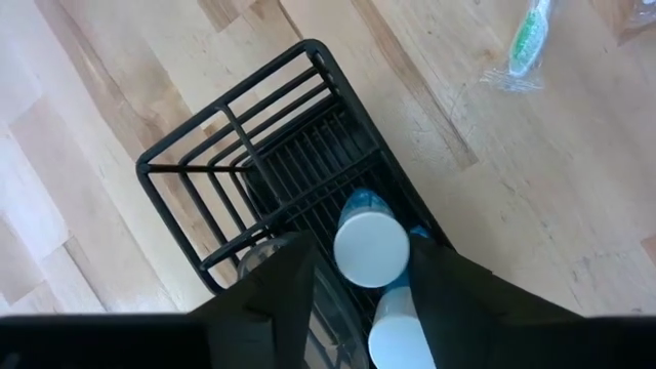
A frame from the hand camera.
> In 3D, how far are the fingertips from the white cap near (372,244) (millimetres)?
roughly 14 millimetres
